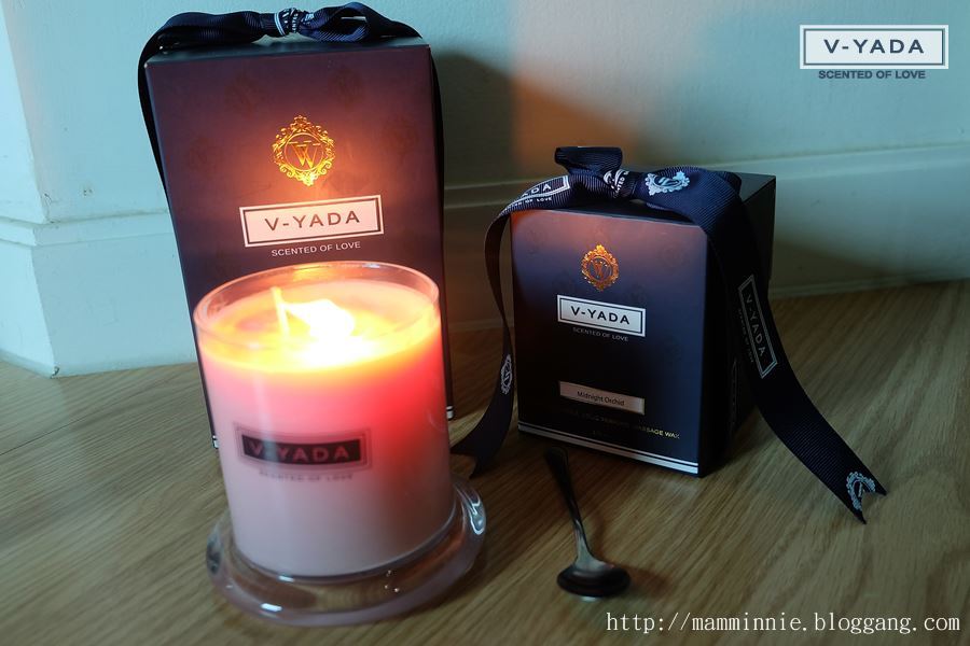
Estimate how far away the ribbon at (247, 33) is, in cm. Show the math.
Edge pixels: (157, 171), (414, 29)
Real size ≈ 13.8 cm
Apparent size = sqrt((414 - 157)^2 + (171 - 29)^2) = 294 px
Focal length ≈ 890 px
Distance from the camera = focal length * real size / apparent size = 890 * 13.8 / 294 = 41.8 cm
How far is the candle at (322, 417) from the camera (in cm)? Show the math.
Edge pixels: (328, 261), (326, 576)
Real size ≈ 11.7 cm
Apparent size = sqrt((328 - 326)^2 + (576 - 261)^2) = 315 px
Distance from the camera = focal length * real size / apparent size = 890 * 11.7 / 315 = 33.1 cm
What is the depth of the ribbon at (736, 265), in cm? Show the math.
Edge pixels: (453, 449), (853, 452)
Real size ≈ 16.7 cm
Apparent size = sqrt((853 - 453)^2 + (452 - 449)^2) = 400 px
Distance from the camera = focal length * real size / apparent size = 890 * 16.7 / 400 = 37.2 cm
